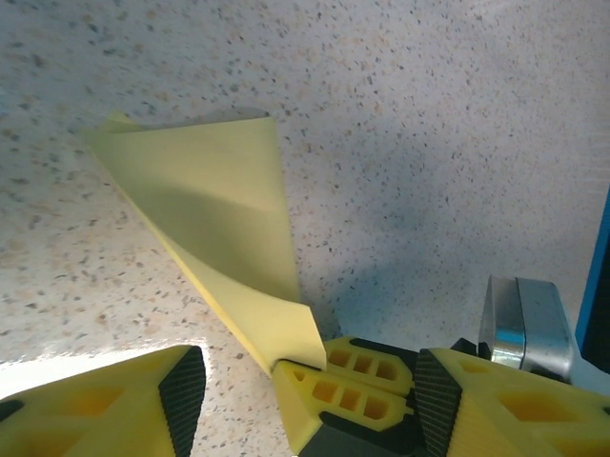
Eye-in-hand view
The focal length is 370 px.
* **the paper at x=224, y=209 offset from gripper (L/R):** 39 mm left.
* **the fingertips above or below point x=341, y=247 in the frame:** Below.
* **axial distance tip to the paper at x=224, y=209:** 83 mm.
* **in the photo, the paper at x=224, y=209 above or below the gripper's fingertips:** Above.
